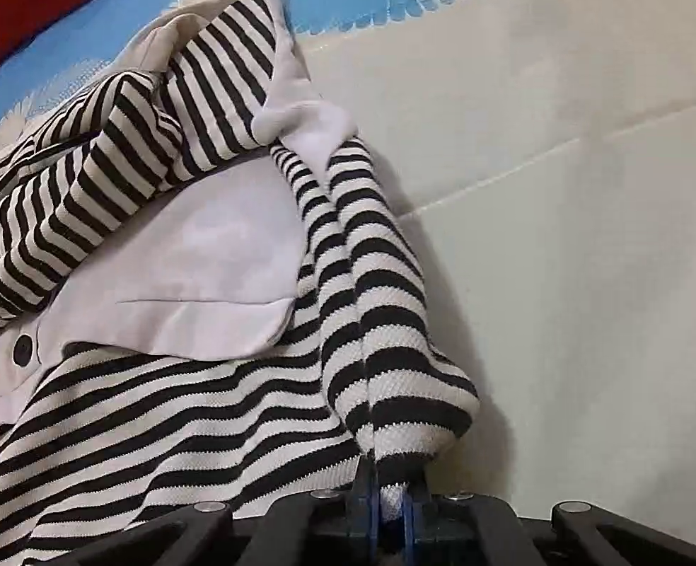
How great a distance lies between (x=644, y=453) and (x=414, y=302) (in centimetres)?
10.6

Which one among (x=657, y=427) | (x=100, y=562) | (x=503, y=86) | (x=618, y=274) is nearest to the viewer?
(x=100, y=562)

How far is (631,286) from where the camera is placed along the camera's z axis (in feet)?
0.667

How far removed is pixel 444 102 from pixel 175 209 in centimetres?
17.1

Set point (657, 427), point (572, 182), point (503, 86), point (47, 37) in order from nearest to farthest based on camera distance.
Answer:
point (657, 427) < point (572, 182) < point (503, 86) < point (47, 37)

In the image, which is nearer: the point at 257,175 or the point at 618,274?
the point at 618,274

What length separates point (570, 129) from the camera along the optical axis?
26.0 centimetres

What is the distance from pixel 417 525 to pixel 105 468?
16.4 centimetres

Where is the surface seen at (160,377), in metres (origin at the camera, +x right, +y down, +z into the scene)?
(-0.086, 0.041, 0.228)

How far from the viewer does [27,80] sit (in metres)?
0.630

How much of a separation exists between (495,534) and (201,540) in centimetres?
4.9

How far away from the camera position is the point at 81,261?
1.007 feet

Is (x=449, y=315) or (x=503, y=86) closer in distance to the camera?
(x=449, y=315)

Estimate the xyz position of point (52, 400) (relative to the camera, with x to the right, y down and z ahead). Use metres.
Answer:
(-0.143, 0.051, 0.221)

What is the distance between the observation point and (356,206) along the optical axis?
19.8 centimetres

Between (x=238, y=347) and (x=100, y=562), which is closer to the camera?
(x=100, y=562)

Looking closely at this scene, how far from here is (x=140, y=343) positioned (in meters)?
0.244

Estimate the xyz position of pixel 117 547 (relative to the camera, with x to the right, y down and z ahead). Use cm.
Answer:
(-3.9, 4.2, 7.3)

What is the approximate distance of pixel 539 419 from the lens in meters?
0.189

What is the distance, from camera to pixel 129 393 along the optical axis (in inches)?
8.70

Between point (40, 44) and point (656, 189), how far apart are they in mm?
890

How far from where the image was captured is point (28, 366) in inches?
11.25

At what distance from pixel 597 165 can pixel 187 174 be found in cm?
23.2
